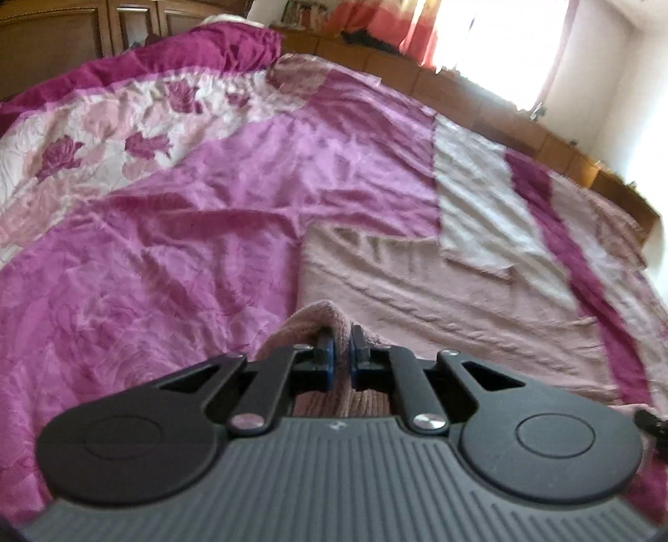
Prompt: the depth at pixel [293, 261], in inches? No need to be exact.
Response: 12

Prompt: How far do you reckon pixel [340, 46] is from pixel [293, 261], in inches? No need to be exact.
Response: 89

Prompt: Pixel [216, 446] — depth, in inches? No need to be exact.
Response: 2

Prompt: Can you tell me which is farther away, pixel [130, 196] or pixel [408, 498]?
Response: pixel [130, 196]

